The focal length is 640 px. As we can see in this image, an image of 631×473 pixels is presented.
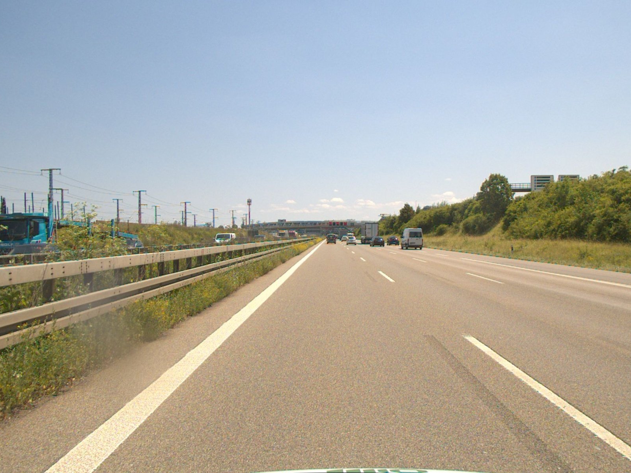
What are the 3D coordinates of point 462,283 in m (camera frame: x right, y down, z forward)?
(4.75, 1.45, 20.33)

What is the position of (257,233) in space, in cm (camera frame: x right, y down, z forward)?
(-281, -15, 3108)

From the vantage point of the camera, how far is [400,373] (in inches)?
283

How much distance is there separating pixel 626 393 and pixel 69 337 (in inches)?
229

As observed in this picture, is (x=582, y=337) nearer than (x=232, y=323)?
Yes

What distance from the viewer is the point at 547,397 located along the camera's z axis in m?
5.98

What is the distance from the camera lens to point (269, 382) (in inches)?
263

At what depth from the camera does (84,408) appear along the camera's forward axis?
566 cm

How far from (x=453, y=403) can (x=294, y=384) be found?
65.2 inches

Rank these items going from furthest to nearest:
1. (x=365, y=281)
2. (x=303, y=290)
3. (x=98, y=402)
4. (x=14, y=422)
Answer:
(x=365, y=281) → (x=303, y=290) → (x=98, y=402) → (x=14, y=422)

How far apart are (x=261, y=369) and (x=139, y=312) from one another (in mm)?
2850

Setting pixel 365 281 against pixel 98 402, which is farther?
pixel 365 281

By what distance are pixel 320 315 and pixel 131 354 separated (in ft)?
15.6

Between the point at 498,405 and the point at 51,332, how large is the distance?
4.65 meters

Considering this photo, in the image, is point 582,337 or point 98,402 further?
point 582,337

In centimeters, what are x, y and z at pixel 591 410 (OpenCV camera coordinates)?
(247, 149, 562)

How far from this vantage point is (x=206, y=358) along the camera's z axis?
26.4 feet

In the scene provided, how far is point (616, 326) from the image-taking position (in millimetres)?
10906

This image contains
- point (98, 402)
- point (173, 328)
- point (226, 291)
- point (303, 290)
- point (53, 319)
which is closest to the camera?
point (98, 402)

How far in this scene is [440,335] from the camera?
388 inches

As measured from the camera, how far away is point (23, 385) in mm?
5709

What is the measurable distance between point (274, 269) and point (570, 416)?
23.4 meters

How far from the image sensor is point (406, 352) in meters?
8.40
